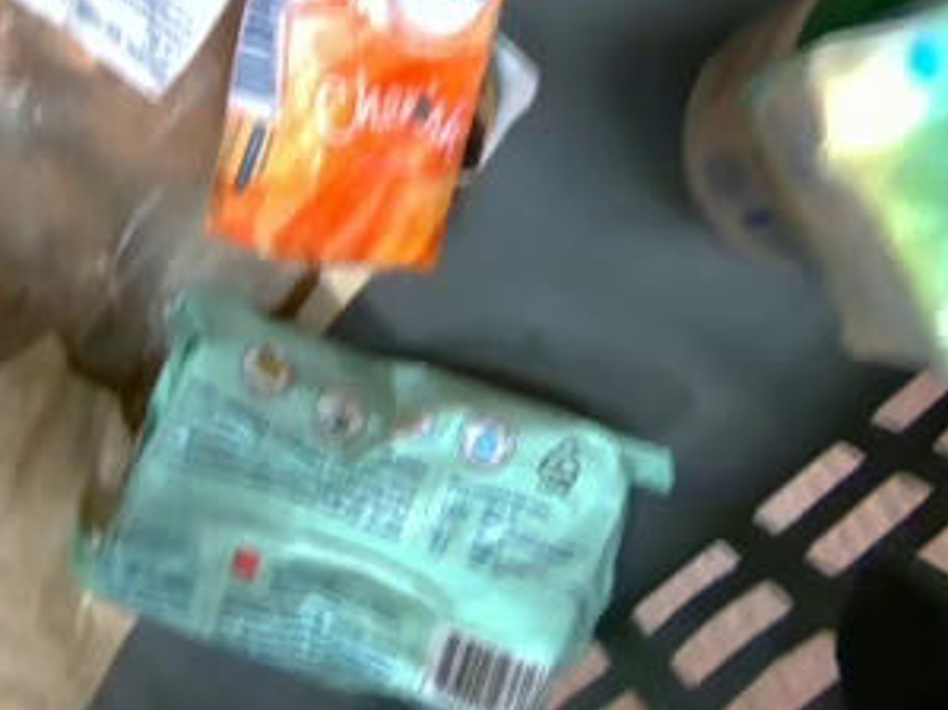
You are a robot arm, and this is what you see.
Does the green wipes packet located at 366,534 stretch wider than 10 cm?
no
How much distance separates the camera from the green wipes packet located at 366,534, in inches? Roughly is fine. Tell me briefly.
The depth of the green wipes packet located at 366,534 is 9 in.
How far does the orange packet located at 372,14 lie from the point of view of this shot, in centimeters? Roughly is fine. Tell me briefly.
From the viewpoint of this photo, the orange packet located at 372,14 is 20 cm away.
